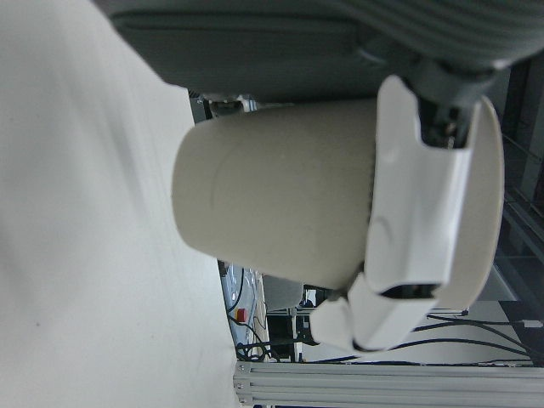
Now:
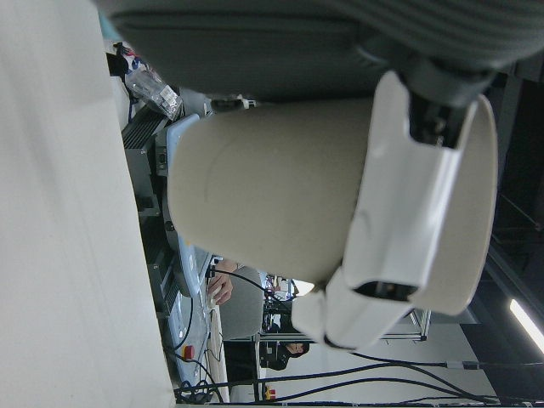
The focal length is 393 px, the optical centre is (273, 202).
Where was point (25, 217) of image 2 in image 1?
[106, 141]
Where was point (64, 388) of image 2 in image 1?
[147, 329]
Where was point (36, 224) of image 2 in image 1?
[117, 152]
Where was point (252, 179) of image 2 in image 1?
moved
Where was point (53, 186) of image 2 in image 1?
[130, 115]
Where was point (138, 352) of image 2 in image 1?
[206, 304]
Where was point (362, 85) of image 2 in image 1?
on the gripper
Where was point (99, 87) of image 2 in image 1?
hidden
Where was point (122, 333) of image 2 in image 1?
[192, 282]
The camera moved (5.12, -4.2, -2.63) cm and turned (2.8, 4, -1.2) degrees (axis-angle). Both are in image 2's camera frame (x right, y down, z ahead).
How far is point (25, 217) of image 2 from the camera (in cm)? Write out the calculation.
Match in image 1: (106, 141)
Lens distortion: small
Corrected for the turn = (106, 141) rotated by (-2.8, -4, 1.2) degrees = (75, 155)
Disparity in y = 155 - 217 = -62 px
Pixels from centre = 155 - 202 = -47 px
Depth = (focal length * move down - pixels from centre * move ahead) / disparity = (393 * (-4.2) - (-47) * (-2.63)) / (-62) = (-1650.6 - 123.61) / (-62) = -1774.21 / (-62) = 28.6 cm
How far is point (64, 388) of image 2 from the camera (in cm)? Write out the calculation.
Match in image 1: (147, 329)
Lens distortion: small
Corrected for the turn = (147, 329) rotated by (-2.8, -4, 1.2) degrees = (110, 351)
Disparity in x = 110 - 64 = 46 px
Pixels from centre = 110 - 273 = -163 px
Depth = (focal length * move right - pixels from centre * move ahead) / disparity = (393 * 5.12 - (-163) * (-2.63)) / 46 = (2012.16 - 428.69) / 46 = 1583.47 / 46 = 34.4 cm
